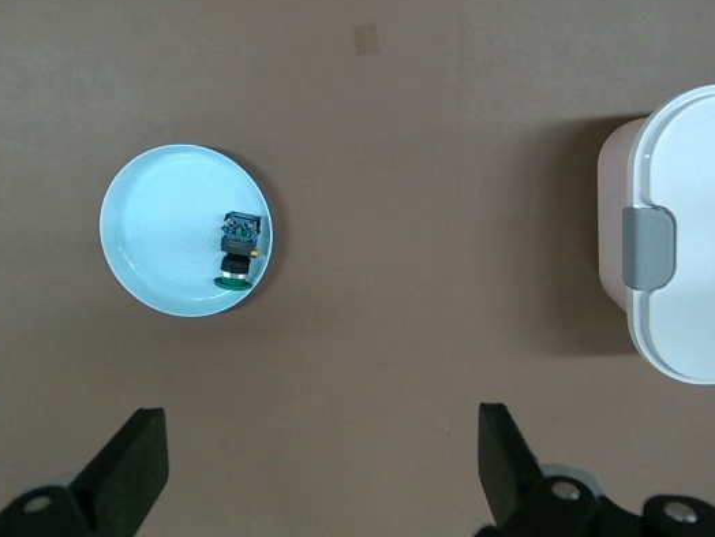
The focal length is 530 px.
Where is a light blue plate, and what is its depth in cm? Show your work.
Position in the image: (168, 201)
Opposite edges: (186, 145), (186, 316)
Size in pixels = 316 − 145 = 171 px
True size ≈ 18.2 cm
Distance from the camera = focal length × true size / size in pixels = 530 × 18.2 / 171 = 56.4 cm
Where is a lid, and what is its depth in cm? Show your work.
Position in the image: (707, 249)
Opposite edges: (707, 88), (707, 383)
Size in pixels = 383 − 88 = 295 px
True size ≈ 22.9 cm
Distance from the camera = focal length × true size / size in pixels = 530 × 22.9 / 295 = 41.1 cm
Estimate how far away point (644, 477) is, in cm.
59.3
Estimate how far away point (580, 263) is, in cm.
56.1
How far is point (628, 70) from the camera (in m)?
0.531
